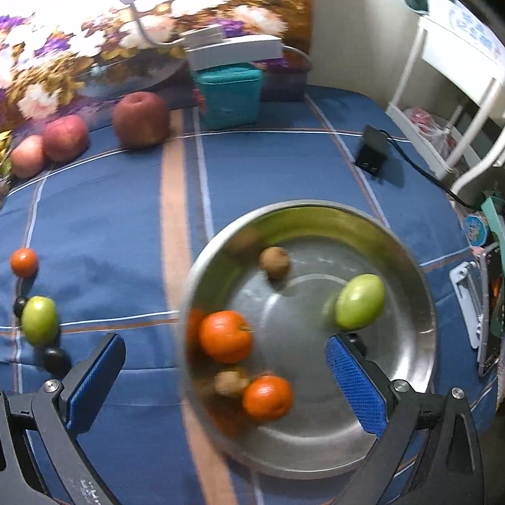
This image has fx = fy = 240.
Viewing this image upside down (turned, not mirrored), which side of the dark fruit at (57, 362) is the tangerine at (225, 337) on, right or left?
Answer: left
When swapping the tangerine at (225, 337) and the green fruit at (359, 304), which object travels toward the right of the frame: the tangerine at (225, 337) or the green fruit at (359, 304)?
Answer: the tangerine
Suppose you trimmed away the right half of the picture. Would most of the dark fruit at (57, 362) remain?
Answer: yes
After the wrist spins the camera 180 degrees about its viewing axis, where does the green fruit at (359, 304) appear, left or right?
Answer: left
